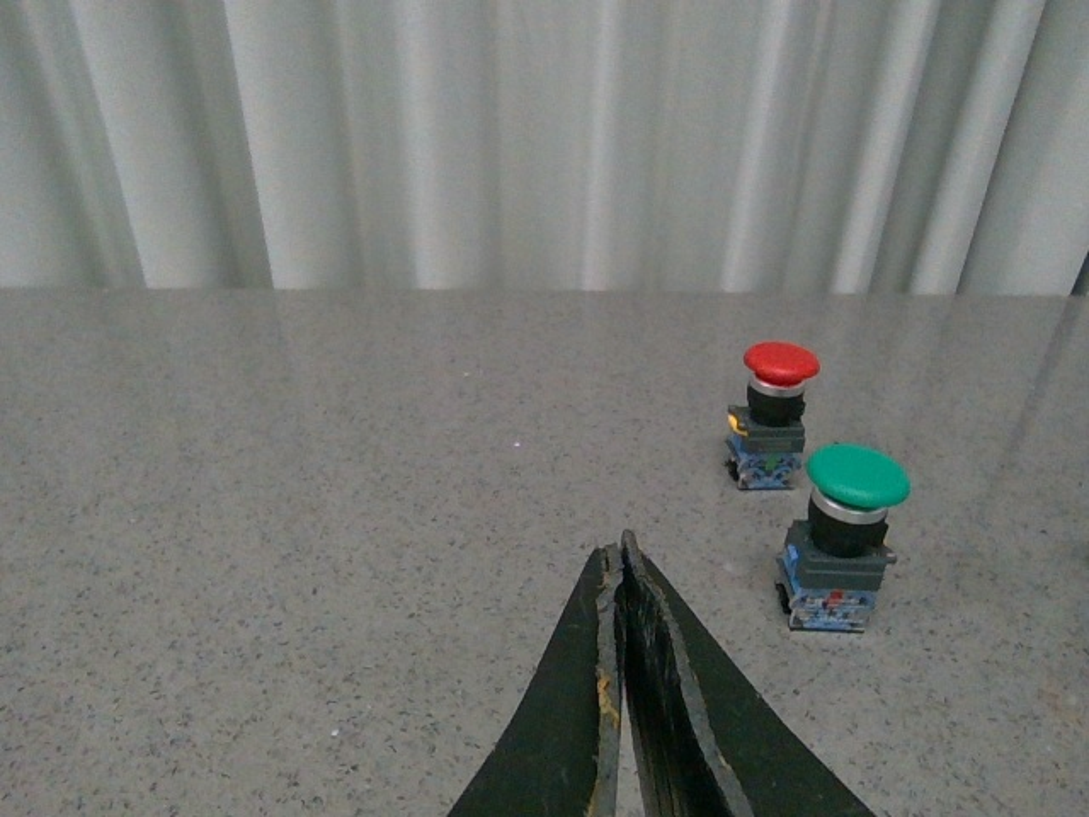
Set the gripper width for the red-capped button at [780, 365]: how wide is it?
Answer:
around 37 mm
